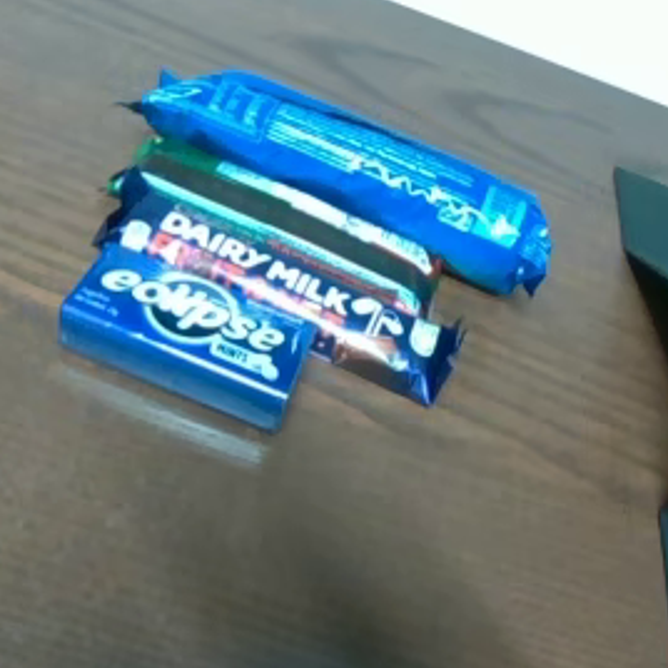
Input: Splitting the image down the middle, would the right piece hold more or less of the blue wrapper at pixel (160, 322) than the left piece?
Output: Less
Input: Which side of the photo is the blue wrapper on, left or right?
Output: Left
